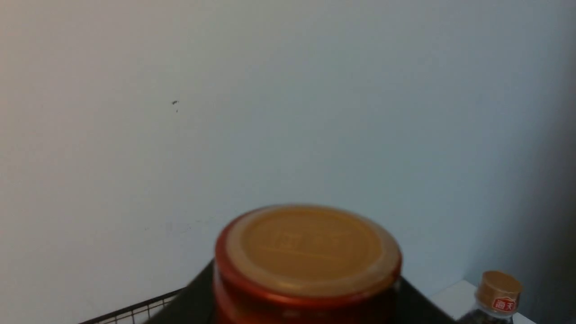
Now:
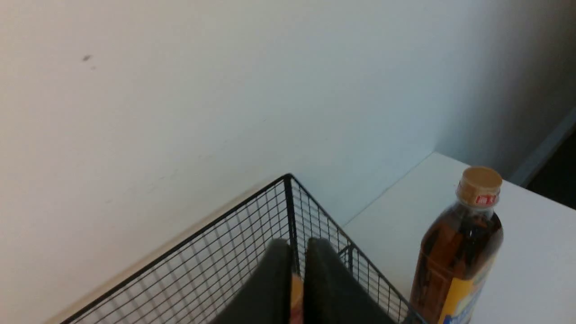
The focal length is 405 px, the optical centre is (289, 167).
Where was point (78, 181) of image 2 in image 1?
[131, 201]
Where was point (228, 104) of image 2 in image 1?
[272, 171]
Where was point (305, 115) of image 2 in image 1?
[337, 202]
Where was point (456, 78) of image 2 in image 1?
[488, 211]
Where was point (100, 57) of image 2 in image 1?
[182, 103]
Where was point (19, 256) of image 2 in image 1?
[59, 254]
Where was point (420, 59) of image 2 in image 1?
[453, 181]
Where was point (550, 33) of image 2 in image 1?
out of view
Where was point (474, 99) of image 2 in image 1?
[507, 237]
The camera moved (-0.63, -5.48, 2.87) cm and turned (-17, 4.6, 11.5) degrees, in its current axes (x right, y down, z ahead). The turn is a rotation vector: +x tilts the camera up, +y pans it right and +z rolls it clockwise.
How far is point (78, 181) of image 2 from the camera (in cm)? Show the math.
In image 1: (131, 201)
Lens distortion: small
Corrected for the turn = (131, 201) rotated by (17, -4.6, -11.5) degrees = (89, 115)
Parallax in y = 115 - 181 = -66 px
Pixels from centre = 115 - 167 = -52 px
Depth = (focal length * move down - pixels from centre * move ahead) / parallax = (405 * (-5.48) - (-52) * 2.87) / (-66) = (-2219.4 - (-149.24)) / (-66) = -2070.16 / (-66) = 31.4 cm
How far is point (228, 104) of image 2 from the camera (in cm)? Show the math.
In image 1: (272, 171)
Lens distortion: small
Corrected for the turn = (272, 171) rotated by (17, -4.6, -11.5) degrees = (227, 55)
Parallax in y = 55 - 104 = -49 px
Pixels from centre = 55 - 167 = -112 px
Depth = (focal length * move down - pixels from centre * move ahead) / parallax = (405 * (-5.48) - (-112) * 2.87) / (-49) = (-2219.4 - (-321.44)) / (-49) = -1897.96 / (-49) = 38.7 cm
